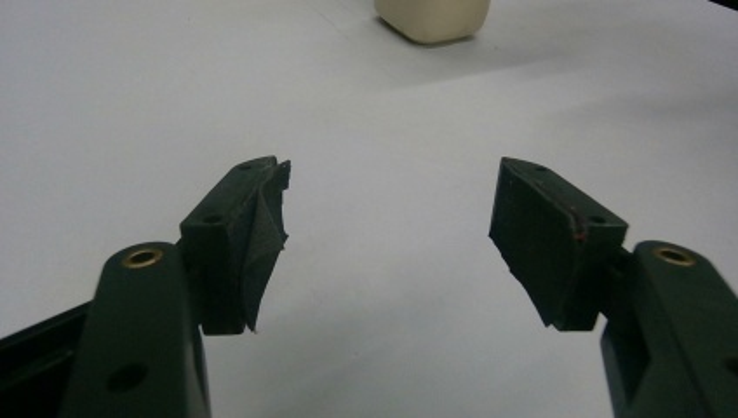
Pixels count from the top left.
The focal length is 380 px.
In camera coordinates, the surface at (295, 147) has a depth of 8 in.
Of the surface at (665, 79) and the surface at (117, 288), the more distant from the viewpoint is the surface at (665, 79).
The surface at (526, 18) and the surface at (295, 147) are 13 in apart.
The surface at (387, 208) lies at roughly 7 in from the camera.
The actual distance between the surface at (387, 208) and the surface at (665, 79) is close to 12 in.
